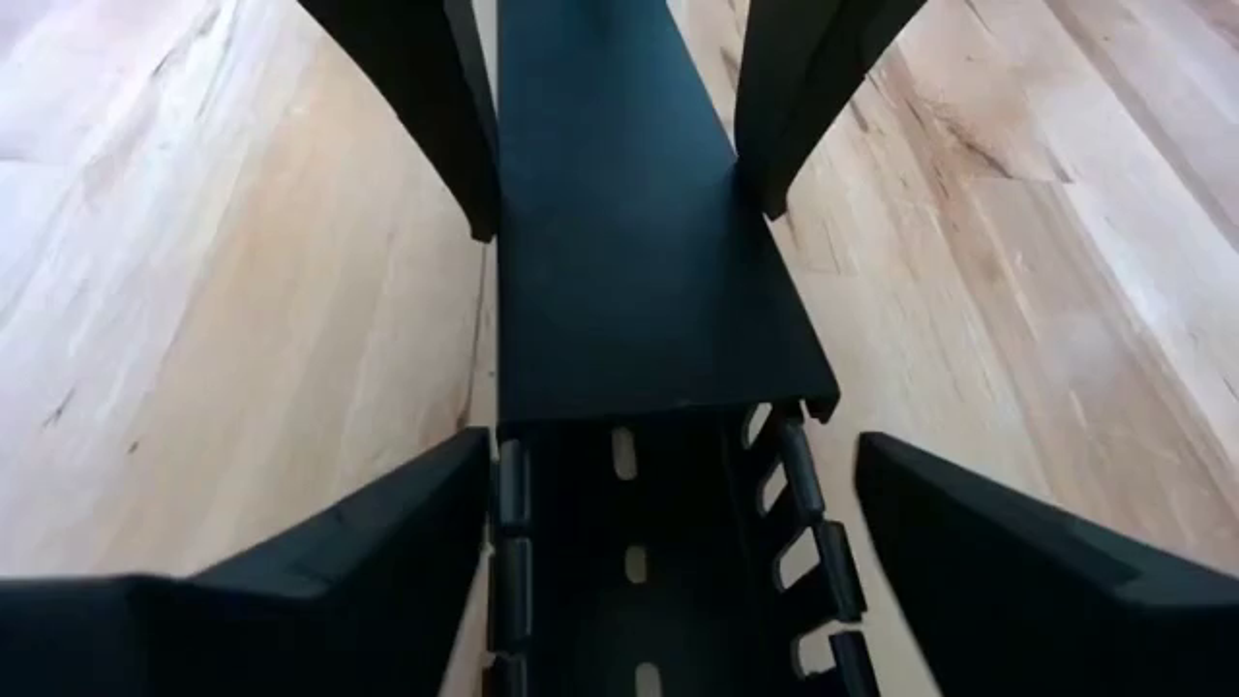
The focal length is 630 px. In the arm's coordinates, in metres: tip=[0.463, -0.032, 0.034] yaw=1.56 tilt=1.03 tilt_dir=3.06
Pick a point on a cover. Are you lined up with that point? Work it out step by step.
Cover: at (639, 252)
Spot straight below the gripper: (682, 464)
Error right in the image ≈ -0.009 m
Error up in the image ≈ 0.028 m
Image right, in the arm's axes = (cos(yaw), sin(yaw)) = (cos(1.56), sin(1.56)) = (0.011, 1.000)
Image up, in the arm's axes = (-sin(yaw), cos(yaw)) = (-1.000, 0.011)
Move = error right × image right + error up × image up = -0.009 × (0.011, 1.000) + 0.028 × (-1.000, 0.011) = (-0.028, -0.009) m
Goal = tip + move = (0.463, -0.032) + (-0.028, -0.009) = (0.435, -0.041) m
Distance to move = √((-0.028)² + (-0.009)²) = 0.029 m
Lined up (within 0.02 m)? 0.029 ≥ 0.02, so no
